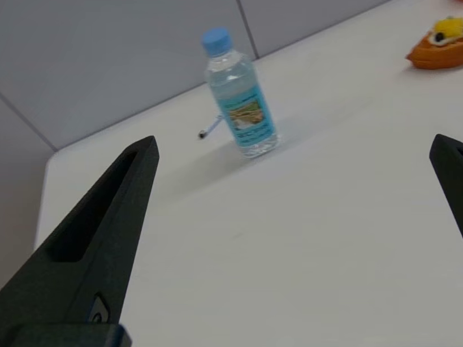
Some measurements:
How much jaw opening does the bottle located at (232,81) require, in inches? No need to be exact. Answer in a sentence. A gripper closing on the bottle located at (232,81) needs an opening of about 2 in.
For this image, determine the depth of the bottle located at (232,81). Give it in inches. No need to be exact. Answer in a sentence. The z-distance from the camera to the bottle located at (232,81) is 16 in.
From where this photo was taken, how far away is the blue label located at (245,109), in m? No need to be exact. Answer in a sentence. The camera sees the blue label located at (245,109) at a depth of 0.44 m.
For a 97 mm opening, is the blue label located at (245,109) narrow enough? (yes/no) yes
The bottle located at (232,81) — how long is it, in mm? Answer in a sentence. The longest visible dimension of the bottle located at (232,81) is 174 mm.
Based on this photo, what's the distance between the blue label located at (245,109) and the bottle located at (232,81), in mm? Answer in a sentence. The distance from the blue label located at (245,109) to the bottle located at (232,81) is 43 mm.
